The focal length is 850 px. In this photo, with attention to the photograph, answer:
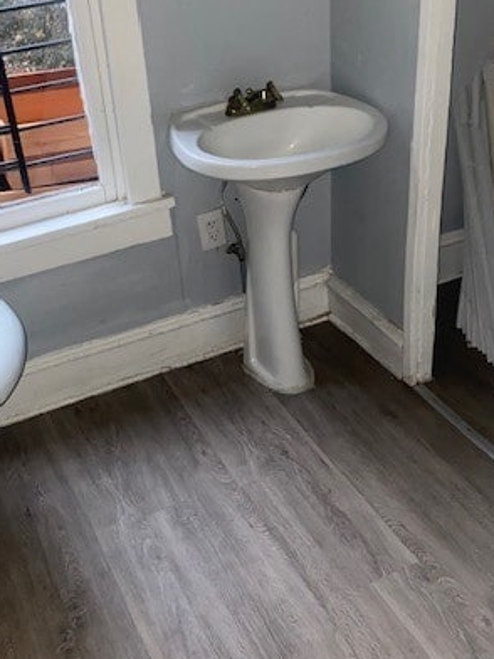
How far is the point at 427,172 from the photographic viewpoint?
2077 mm

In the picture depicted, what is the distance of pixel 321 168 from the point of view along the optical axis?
6.35 feet

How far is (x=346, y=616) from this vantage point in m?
1.80

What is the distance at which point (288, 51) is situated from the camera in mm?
2249

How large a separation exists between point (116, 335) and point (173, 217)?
0.37m

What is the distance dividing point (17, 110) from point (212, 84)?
50cm

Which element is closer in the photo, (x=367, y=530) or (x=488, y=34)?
(x=367, y=530)

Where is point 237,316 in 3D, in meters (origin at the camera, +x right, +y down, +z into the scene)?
(-0.03, -0.04, 2.55)

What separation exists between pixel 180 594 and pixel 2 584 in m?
0.41

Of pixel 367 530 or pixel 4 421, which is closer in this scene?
pixel 367 530

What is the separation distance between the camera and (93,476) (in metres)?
2.17

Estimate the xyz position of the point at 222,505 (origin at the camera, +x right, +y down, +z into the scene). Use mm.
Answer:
(-59, 422, 2066)

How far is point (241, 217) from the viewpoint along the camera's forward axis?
7.89 feet

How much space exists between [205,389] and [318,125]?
80 centimetres

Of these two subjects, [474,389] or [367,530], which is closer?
[367,530]

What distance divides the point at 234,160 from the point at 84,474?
88 centimetres

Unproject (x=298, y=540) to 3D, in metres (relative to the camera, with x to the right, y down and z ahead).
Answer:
(0.12, 0.48, 1.97)

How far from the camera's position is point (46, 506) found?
6.86ft

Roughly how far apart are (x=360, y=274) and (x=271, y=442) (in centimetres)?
59

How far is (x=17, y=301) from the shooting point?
2221 mm

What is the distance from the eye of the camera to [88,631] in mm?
1791
